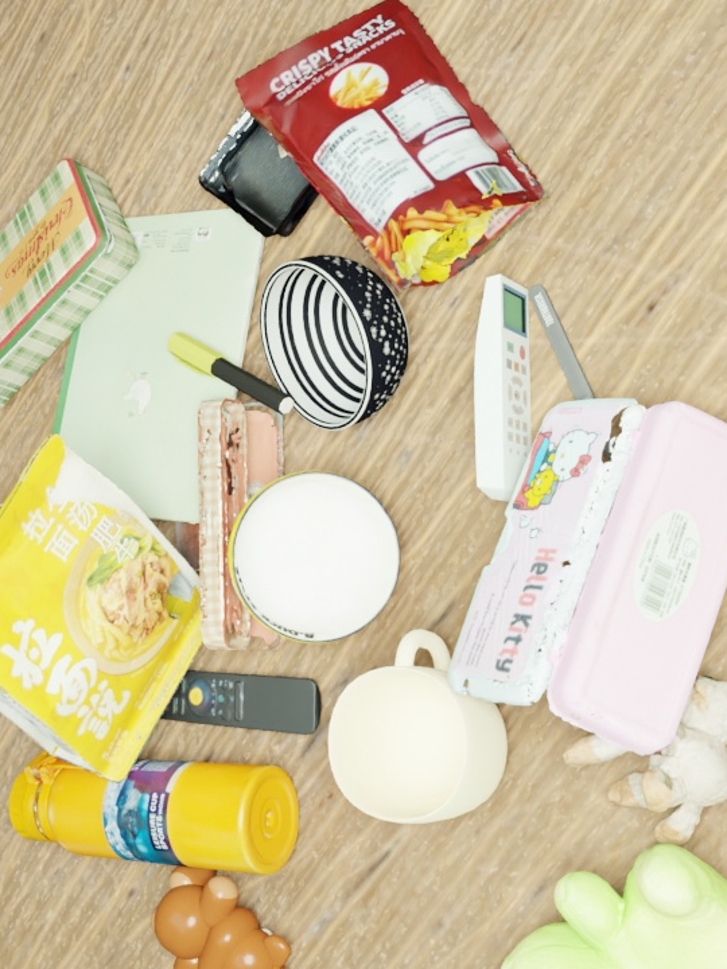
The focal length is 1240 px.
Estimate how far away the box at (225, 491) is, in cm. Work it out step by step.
Edge pixels: (239, 399), (239, 649)
Real size ≈ 18.3 cm
Apparent size = 649 − 399 = 250 px
Distance = focal length × real size ÷ apparent size = 1240 × 18.3 ÷ 250 = 90.8 cm
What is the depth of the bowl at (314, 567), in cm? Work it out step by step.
Edge pixels: (228, 557), (399, 557)
Real size ≈ 12.0 cm
Apparent size = 399 − 228 = 171 px
Distance = focal length × real size ÷ apparent size = 1240 × 12.0 ÷ 171 = 87.0 cm
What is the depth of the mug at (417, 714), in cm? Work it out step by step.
Edge pixels: (358, 675), (469, 812)
Real size ≈ 11.3 cm
Apparent size = √((469 − 358)² + (812 − 675)²) = 176 px
Distance = focal length × real size ÷ apparent size = 1240 × 11.3 ÷ 176 = 79.6 cm
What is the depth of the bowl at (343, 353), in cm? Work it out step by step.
Edge pixels: (333, 255), (333, 430)
Real size ≈ 12.2 cm
Apparent size = 430 − 255 = 175 px
Distance = focal length × real size ÷ apparent size = 1240 × 12.2 ÷ 175 = 86.4 cm
